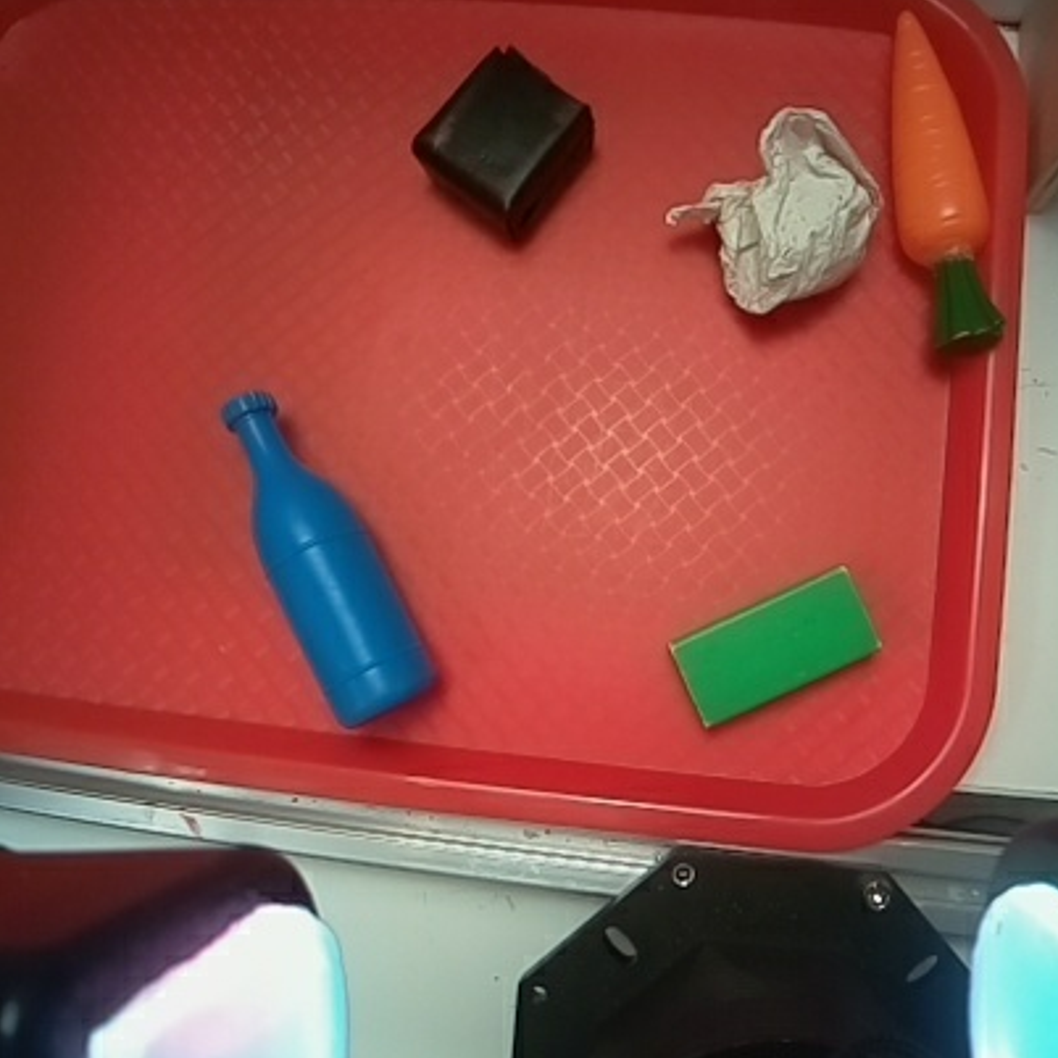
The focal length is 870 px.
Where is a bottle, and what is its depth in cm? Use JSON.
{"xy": [330, 577], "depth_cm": 26.8}
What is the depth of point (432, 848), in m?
0.286
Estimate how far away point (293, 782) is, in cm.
28.0
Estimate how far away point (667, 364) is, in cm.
30.0
